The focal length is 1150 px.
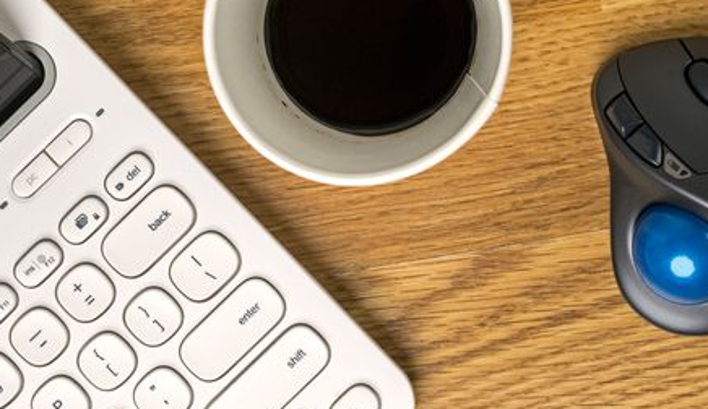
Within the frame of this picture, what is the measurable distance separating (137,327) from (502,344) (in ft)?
0.51

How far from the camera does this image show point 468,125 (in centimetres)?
41

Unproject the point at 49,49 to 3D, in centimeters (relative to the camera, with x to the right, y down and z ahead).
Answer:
(-13, -6, 48)

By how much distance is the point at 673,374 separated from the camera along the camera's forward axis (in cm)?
49

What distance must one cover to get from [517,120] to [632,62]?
0.06 meters

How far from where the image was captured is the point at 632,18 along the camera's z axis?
487 millimetres

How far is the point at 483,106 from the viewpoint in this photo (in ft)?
1.35

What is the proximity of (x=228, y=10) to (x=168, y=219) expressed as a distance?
0.30 ft

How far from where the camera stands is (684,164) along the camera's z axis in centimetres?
44

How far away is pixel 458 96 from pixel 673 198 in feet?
0.31

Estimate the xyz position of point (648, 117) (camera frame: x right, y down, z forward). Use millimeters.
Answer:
(116, -34, 449)

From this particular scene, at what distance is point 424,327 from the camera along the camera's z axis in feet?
1.63

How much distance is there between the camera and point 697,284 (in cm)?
45

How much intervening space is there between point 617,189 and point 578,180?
3 cm

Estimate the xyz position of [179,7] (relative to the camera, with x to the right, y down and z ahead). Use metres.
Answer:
(-0.08, -0.09, 0.50)

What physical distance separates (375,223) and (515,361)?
0.09 m

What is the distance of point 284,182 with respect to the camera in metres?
0.50

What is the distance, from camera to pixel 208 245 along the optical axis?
0.47 m
